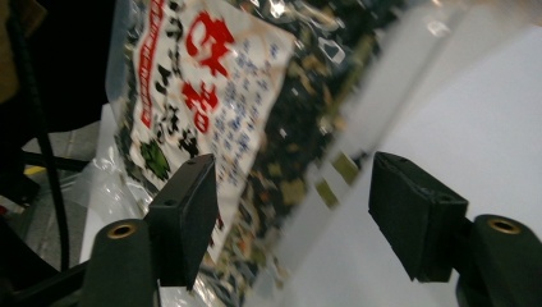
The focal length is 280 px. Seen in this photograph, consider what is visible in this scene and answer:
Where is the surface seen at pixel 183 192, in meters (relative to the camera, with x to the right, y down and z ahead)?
(-0.024, 0.011, 0.077)

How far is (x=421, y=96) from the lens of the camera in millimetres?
267

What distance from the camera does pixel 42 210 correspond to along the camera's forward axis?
1325mm

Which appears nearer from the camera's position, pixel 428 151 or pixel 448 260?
pixel 448 260

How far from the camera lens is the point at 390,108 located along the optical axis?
0.265 m

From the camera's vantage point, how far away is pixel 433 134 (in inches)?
9.33

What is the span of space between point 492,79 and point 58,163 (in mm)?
1389

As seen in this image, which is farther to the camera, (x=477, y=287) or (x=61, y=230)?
(x=61, y=230)

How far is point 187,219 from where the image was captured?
73mm

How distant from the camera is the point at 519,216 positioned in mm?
183

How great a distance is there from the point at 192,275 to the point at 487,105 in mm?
285

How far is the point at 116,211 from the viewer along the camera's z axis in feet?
0.809

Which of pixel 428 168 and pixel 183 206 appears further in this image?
pixel 428 168

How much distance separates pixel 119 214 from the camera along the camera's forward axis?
0.803 ft

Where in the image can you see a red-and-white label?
[217, 96]

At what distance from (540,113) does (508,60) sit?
0.253ft

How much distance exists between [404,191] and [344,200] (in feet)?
0.449

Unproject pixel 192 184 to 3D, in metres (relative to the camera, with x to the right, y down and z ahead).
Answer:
(-0.023, 0.009, 0.082)
